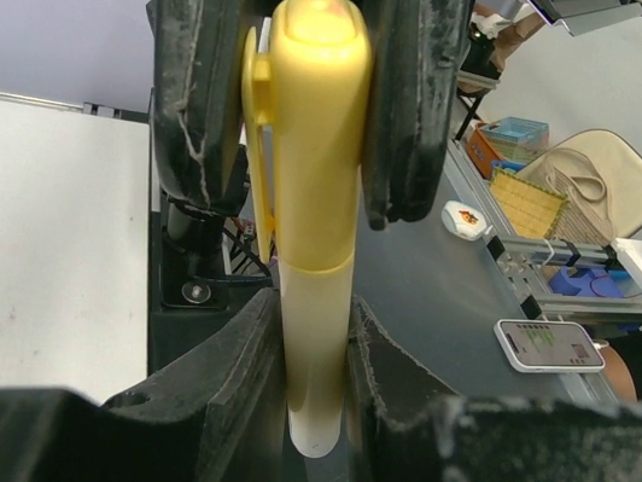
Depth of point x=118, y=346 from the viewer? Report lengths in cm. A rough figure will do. 50 cm.
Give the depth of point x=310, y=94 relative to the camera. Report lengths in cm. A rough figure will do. 7 cm.
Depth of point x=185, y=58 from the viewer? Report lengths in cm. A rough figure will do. 6 cm.
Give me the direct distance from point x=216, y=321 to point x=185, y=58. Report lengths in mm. 505 mm.
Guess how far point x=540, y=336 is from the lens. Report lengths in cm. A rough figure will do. 70 cm.
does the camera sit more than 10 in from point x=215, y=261 Yes.
